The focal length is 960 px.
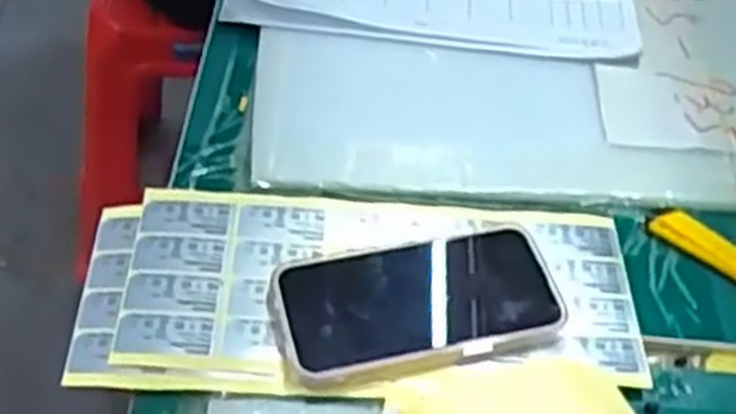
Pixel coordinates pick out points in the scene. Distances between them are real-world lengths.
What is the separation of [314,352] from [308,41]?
0.258 meters

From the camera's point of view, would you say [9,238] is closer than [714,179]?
No

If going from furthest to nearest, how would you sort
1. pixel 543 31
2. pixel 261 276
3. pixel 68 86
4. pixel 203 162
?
1. pixel 68 86
2. pixel 543 31
3. pixel 203 162
4. pixel 261 276

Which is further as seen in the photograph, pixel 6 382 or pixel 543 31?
pixel 6 382

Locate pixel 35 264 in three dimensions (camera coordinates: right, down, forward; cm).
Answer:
(-50.4, 8.7, 145.4)

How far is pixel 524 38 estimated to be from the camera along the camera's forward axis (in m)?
0.674

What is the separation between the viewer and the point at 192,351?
0.496 metres

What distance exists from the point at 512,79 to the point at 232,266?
0.239m

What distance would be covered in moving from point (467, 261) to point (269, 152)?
13.5 cm

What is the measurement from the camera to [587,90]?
644mm

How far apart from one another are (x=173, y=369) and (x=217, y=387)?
2.5cm

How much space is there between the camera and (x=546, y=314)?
51.5cm

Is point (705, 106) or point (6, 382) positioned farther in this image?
point (6, 382)

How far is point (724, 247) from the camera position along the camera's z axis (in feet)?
1.812

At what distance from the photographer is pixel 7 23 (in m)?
1.892

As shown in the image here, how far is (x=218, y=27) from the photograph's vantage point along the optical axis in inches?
26.20

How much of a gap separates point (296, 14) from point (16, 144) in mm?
1121

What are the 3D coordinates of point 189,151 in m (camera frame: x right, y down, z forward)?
(-0.111, -0.034, 0.594)

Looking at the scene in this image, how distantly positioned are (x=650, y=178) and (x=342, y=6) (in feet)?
0.797

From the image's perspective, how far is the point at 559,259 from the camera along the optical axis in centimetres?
55.1

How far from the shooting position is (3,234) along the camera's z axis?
150.3 cm

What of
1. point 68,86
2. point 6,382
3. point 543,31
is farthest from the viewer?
point 68,86

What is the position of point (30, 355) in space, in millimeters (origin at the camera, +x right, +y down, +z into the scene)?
(-477, 210, 1354)
